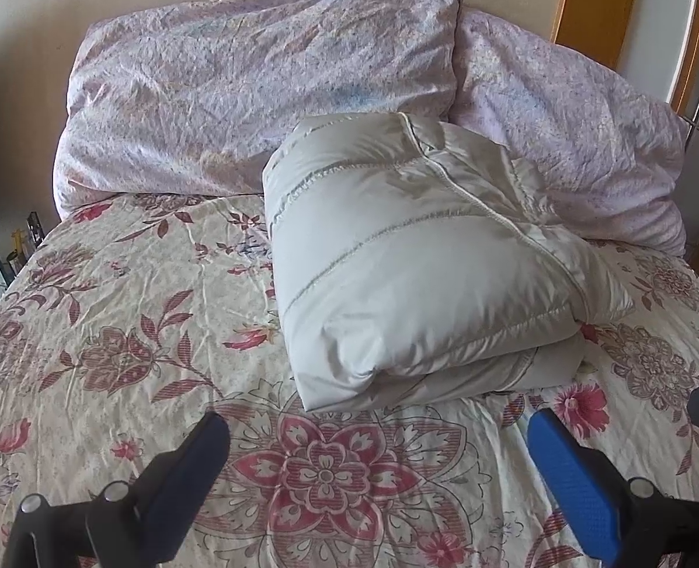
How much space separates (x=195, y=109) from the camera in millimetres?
436

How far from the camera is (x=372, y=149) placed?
0.303m

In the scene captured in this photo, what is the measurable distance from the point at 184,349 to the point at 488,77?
51.8 centimetres

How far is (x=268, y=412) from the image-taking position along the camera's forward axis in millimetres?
239

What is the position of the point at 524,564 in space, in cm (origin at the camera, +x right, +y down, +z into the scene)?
(10.8, 17.7, 15.4)

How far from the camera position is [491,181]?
31.0cm

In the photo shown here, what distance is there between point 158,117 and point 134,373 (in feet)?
1.230

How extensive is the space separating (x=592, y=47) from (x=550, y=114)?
27.4cm

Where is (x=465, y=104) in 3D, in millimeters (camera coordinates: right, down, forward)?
(171, -280, 482)

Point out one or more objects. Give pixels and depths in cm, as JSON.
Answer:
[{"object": "flowered bed", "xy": [160, 377], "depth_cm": 25.0}, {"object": "pillows", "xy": [265, 91], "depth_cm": 43.3}]

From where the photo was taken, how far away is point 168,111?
0.430 m

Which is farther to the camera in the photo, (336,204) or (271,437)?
(336,204)

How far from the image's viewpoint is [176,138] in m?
0.433

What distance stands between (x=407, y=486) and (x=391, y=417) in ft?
0.179

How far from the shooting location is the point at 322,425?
0.234m

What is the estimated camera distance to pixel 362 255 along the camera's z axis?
0.738ft

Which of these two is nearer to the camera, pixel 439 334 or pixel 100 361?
pixel 439 334

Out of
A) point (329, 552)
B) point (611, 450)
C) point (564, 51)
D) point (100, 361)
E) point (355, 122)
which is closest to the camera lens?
point (329, 552)
